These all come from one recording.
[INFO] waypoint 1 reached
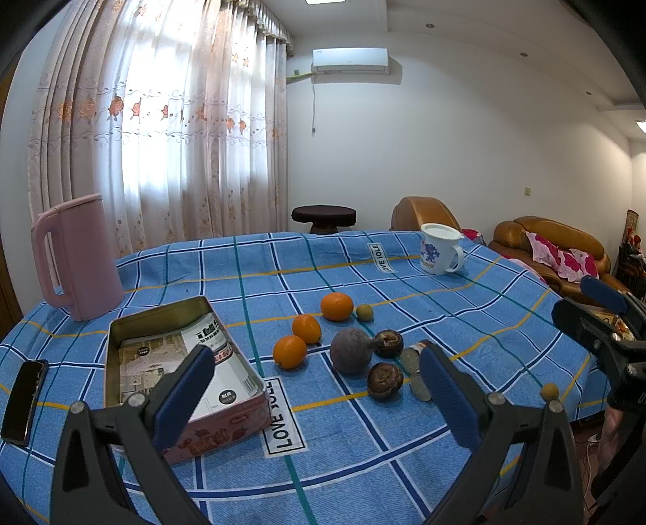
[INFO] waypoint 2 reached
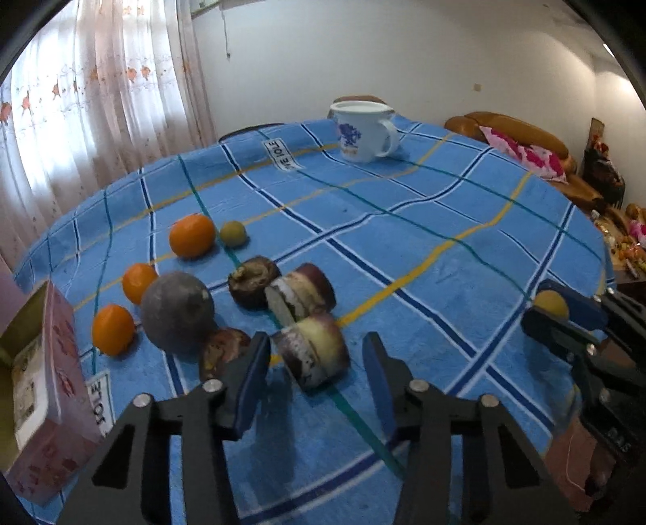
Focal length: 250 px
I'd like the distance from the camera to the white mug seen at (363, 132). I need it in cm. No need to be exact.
33 cm
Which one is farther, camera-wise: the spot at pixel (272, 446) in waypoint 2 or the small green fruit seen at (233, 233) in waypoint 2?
the small green fruit seen at (233, 233) in waypoint 2
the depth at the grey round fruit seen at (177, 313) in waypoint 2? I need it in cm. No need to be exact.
12 cm
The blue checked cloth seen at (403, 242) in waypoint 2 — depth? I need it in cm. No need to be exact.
20 cm
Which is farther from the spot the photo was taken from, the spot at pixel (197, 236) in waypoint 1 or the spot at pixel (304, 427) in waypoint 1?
the spot at pixel (197, 236) in waypoint 1
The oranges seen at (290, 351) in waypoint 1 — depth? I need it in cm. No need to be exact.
26 cm
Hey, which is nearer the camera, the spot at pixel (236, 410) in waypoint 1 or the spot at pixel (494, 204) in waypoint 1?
the spot at pixel (236, 410) in waypoint 1
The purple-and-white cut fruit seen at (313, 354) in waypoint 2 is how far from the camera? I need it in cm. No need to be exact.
10 cm
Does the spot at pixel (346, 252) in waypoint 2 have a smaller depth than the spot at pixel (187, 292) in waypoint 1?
yes
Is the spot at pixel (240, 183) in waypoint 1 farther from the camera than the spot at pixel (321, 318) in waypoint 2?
yes
